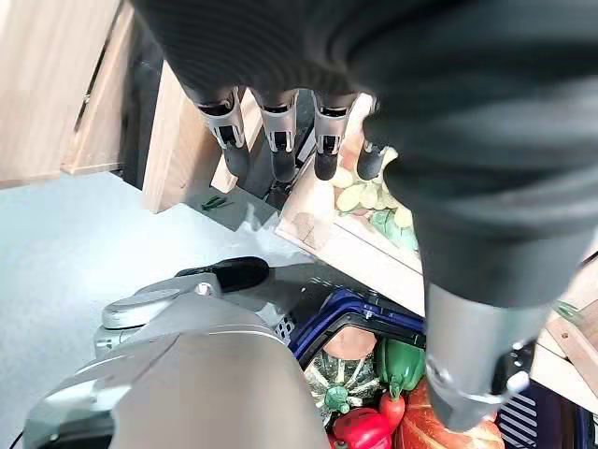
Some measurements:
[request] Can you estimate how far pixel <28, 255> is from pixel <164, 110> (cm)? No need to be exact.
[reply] 60
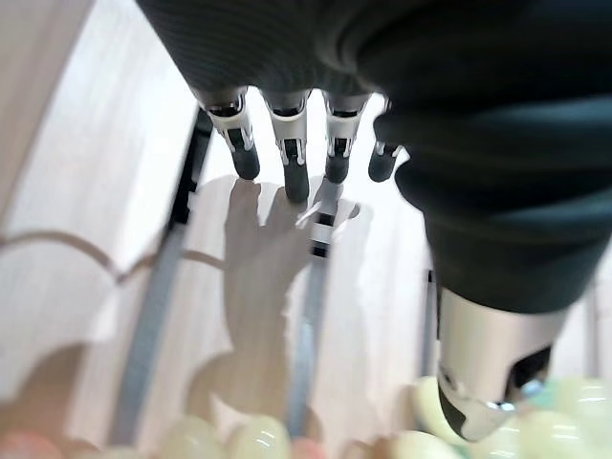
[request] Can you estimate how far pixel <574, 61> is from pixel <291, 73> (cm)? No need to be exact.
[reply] 6
